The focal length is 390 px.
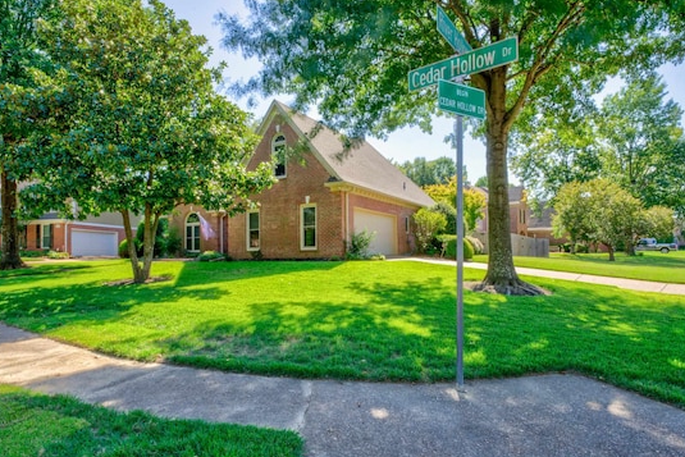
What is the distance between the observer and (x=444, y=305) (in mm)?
7310

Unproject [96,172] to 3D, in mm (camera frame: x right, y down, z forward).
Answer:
(-5638, -1283, 8710)

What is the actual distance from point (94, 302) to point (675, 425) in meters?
9.16

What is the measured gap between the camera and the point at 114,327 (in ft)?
18.8

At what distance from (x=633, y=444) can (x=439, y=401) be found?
1.33 m

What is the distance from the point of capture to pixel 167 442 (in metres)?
2.41

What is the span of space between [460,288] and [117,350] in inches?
162

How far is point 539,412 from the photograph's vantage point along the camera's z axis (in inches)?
124

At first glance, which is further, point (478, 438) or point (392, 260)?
point (392, 260)

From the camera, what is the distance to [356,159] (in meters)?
19.3

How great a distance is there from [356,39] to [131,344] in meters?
6.61

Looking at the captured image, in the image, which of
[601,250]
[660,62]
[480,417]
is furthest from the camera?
[601,250]

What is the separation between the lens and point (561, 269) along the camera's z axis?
545 inches

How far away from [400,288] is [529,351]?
480 centimetres

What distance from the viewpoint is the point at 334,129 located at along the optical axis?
10.5 m

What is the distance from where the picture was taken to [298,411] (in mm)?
3054

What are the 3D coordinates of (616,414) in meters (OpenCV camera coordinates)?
(2.22, 1.51, 3.16)

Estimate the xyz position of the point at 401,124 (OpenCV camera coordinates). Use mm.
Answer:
(1894, -3357, 12816)

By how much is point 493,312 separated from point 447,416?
3.93 m

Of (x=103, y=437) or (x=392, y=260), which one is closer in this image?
(x=103, y=437)

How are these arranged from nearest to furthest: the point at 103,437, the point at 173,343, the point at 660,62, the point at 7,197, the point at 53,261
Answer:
the point at 103,437 < the point at 173,343 < the point at 660,62 < the point at 7,197 < the point at 53,261

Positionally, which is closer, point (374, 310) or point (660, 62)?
point (374, 310)

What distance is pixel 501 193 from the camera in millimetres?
9223
